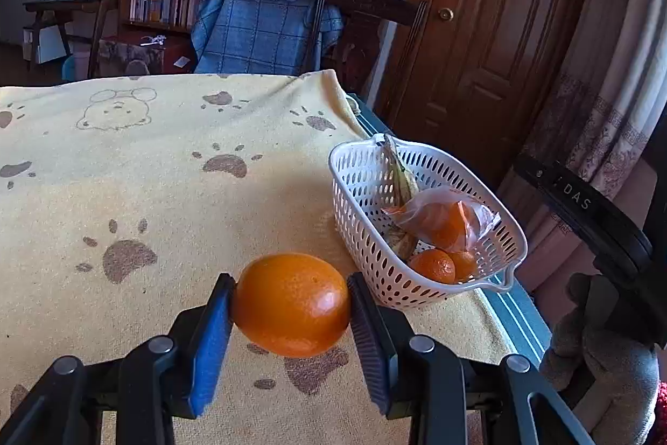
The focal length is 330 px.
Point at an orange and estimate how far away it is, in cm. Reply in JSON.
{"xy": [292, 304], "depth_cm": 9.9}
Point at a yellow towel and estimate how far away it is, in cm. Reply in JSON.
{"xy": [58, 221], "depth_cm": 23.8}
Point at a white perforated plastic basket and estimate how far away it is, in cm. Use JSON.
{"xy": [358, 165], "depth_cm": 30.7}
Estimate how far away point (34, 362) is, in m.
0.149
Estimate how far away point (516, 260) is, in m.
0.216
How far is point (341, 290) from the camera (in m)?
0.106
